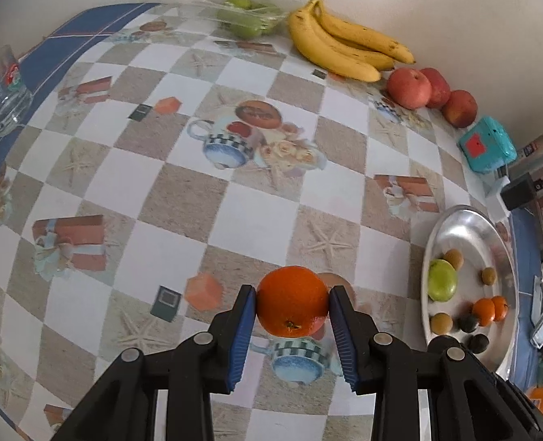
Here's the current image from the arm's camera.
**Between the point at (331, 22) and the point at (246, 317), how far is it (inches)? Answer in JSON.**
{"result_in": 16.5}

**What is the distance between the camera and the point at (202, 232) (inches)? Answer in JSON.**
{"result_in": 8.0}

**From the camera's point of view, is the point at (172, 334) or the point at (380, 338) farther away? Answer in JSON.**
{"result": "point at (172, 334)"}

